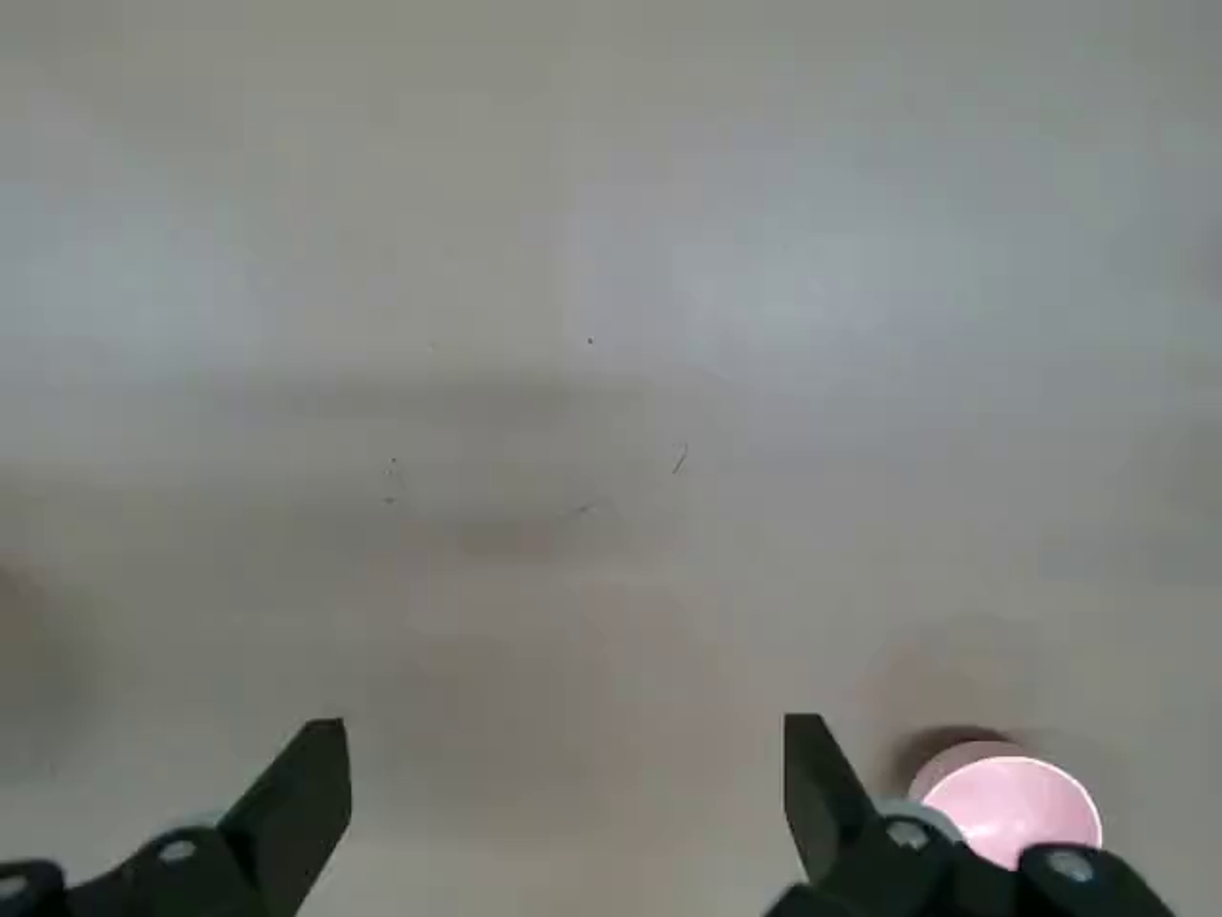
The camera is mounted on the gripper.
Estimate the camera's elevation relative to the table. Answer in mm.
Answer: about 487 mm
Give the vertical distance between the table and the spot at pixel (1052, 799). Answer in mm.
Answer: about 17 mm
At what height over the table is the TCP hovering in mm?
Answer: about 343 mm
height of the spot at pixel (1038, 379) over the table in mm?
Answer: about 0 mm
